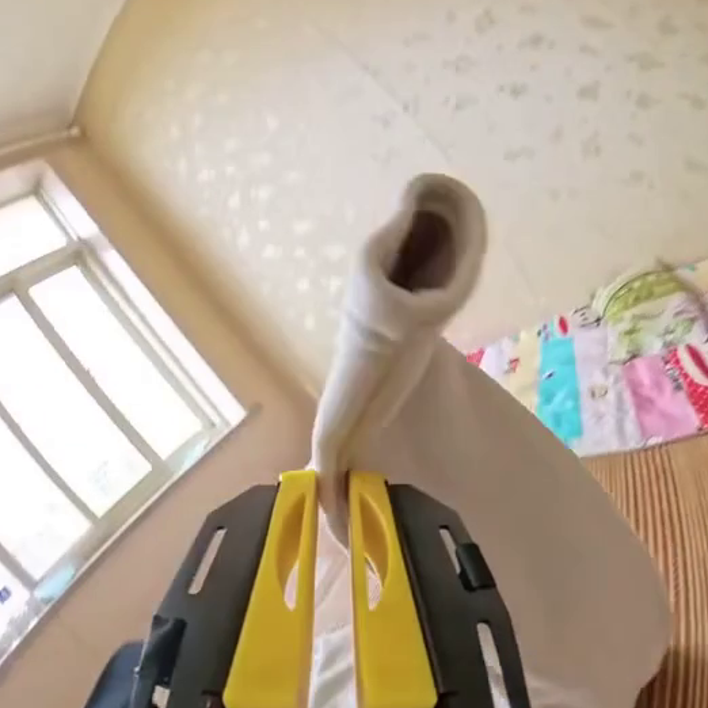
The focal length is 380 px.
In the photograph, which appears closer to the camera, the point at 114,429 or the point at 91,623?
the point at 91,623

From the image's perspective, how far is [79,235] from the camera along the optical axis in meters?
1.848

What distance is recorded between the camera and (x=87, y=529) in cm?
126.2

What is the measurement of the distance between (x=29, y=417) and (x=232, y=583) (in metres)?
1.921

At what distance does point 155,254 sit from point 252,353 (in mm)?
764

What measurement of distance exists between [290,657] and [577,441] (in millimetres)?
767

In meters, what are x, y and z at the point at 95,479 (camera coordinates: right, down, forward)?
(-1.164, 0.481, 1.407)

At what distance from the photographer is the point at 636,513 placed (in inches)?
17.15

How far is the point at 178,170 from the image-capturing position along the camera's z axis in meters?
1.702

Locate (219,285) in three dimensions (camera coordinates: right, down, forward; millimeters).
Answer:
(-693, -387, 1982)

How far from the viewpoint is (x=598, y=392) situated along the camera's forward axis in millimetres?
766

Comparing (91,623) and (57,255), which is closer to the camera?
(91,623)

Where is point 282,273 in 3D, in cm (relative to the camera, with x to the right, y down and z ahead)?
(-31.4, -37.5, 175.6)

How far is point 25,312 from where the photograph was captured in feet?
5.074

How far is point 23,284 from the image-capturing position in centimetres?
159.9

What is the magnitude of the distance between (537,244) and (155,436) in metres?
1.812

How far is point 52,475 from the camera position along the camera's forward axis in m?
1.280

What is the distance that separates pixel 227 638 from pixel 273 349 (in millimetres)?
2011

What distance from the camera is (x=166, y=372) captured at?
1.891 m

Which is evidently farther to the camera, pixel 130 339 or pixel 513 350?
pixel 130 339

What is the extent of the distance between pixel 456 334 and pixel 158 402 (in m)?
1.450
